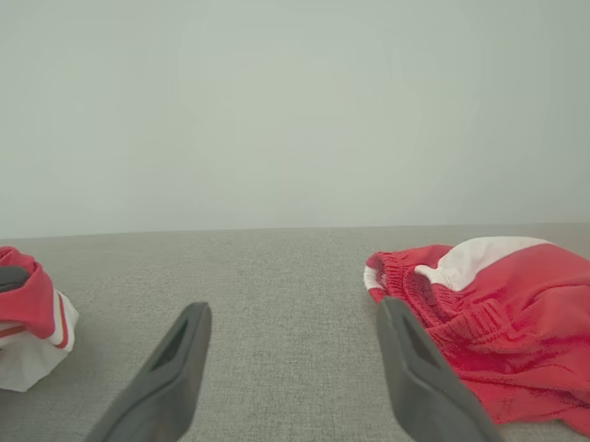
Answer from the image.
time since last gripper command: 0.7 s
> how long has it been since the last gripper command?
it's been 0.7 s since the last gripper command.
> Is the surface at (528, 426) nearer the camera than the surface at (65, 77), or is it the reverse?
Of the surface at (528, 426) and the surface at (65, 77), the lower depth value goes to the surface at (528, 426).
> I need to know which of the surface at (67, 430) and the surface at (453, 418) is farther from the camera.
Of the surface at (67, 430) and the surface at (453, 418), the one sitting further away is the surface at (67, 430).
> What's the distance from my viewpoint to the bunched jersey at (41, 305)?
Relative to the camera, the bunched jersey at (41, 305) sits at a depth of 20.4 cm.
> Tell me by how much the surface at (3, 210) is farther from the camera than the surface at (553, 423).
How much farther the surface at (3, 210) is than the surface at (553, 423) from the camera: 51.3 cm.
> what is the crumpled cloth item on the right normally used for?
it looks like a piece of clothing, so it's normally used for wearing.
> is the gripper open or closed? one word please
open
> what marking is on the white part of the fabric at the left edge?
it has red stripes on it.
